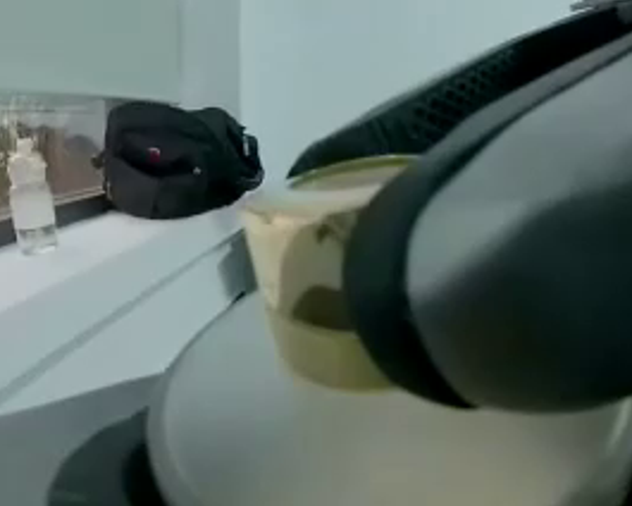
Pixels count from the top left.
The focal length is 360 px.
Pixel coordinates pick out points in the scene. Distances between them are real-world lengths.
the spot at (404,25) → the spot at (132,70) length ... 1.747 metres
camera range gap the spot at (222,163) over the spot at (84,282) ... 0.263 metres
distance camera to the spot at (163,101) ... 1.045 metres
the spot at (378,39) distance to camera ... 2.000 metres
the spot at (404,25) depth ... 1.933 metres
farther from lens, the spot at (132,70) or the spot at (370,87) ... the spot at (370,87)
